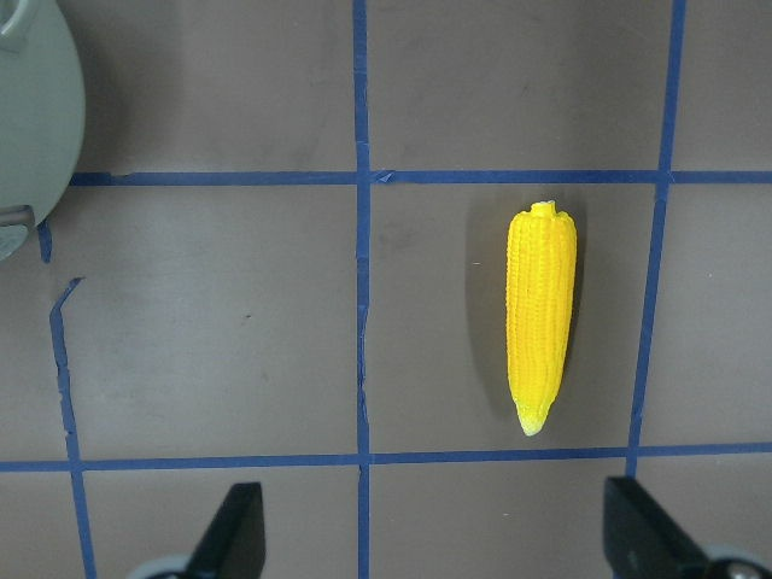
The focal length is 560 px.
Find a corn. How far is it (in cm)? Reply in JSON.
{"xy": [543, 234], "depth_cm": 40.3}
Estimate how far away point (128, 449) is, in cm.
47.2
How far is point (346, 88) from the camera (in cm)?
41.4
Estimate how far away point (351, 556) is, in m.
0.507
